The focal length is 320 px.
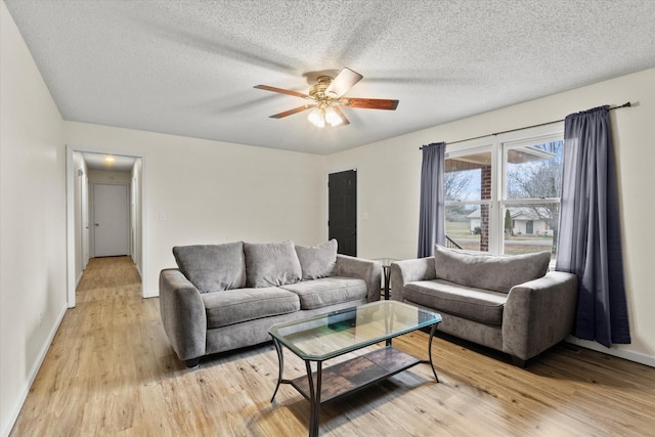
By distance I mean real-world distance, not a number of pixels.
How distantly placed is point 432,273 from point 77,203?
223 inches

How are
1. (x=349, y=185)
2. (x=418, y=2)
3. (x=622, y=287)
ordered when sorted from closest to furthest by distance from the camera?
(x=418, y=2)
(x=622, y=287)
(x=349, y=185)

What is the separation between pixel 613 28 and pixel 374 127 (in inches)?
102

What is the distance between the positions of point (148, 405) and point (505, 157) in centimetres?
401

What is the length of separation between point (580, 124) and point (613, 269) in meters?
1.31

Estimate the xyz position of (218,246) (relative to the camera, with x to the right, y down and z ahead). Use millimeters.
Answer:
(-1086, 275, 3191)

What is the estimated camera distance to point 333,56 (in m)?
2.39

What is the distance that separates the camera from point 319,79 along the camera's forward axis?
269 centimetres

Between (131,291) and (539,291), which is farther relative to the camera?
(131,291)

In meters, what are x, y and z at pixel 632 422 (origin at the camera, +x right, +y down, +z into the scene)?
(1.77, 1.18, 1.86)

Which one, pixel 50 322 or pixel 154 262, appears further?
pixel 154 262

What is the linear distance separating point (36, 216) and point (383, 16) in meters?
2.95

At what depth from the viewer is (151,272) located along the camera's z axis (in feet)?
15.4

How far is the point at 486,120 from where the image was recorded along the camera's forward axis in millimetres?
3730

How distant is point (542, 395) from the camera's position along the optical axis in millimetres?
2125

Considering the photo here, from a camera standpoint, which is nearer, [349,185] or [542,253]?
[542,253]

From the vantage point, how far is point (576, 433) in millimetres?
1766

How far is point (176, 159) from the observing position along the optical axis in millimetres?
4828

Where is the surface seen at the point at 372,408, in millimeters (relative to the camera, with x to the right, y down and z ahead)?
(274, 1171, 1971)

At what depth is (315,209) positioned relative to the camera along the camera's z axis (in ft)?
20.8

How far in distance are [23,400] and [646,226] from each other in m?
4.67

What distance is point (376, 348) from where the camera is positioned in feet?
9.09

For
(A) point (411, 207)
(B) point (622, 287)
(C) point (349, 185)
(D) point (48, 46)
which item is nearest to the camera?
(D) point (48, 46)
